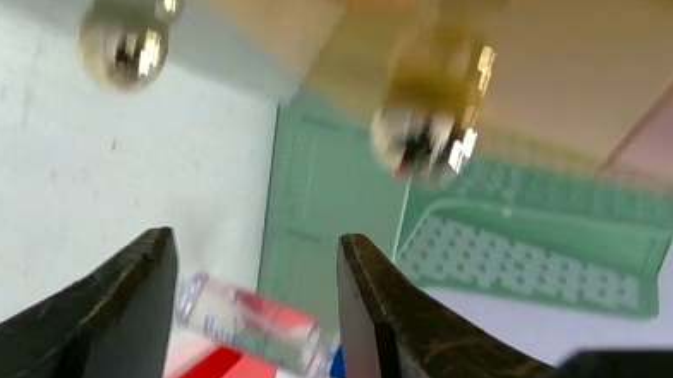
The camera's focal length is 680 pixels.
Operator: how far in front of the tool tip is the brass knob near (430,121), along the approach
[A] 0.4 inches [B] 1.8 inches [C] 0.9 inches
Robot: A
Operator: My fingers vs the brass knob near (430,121): how far apart, left to right?
[A] right 1.4 inches [B] left 1.4 inches
Robot: A
